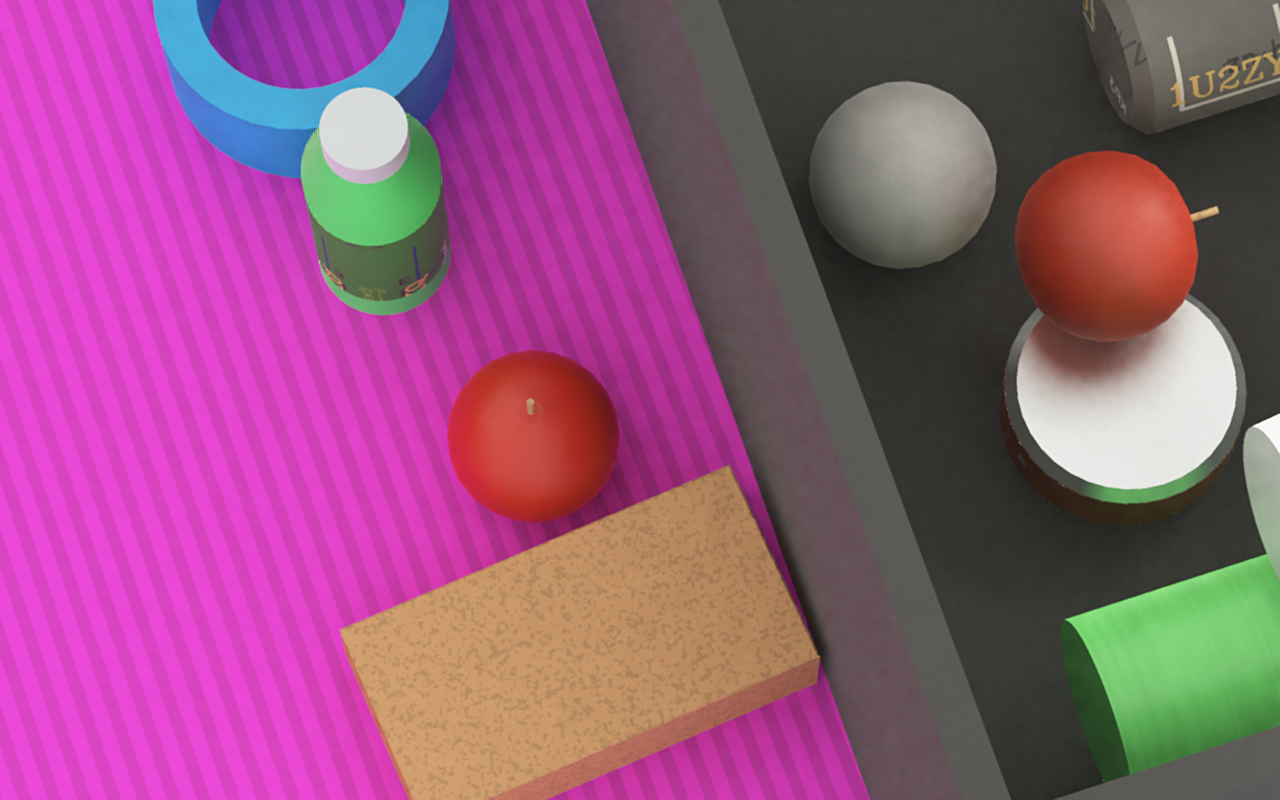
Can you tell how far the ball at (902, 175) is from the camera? About 5.1 ft.
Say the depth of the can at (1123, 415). Looks like 5.1 ft.
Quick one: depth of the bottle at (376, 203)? Maybe 5.0 ft.
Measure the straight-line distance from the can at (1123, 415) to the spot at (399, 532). Best guess: 0.9 ft.
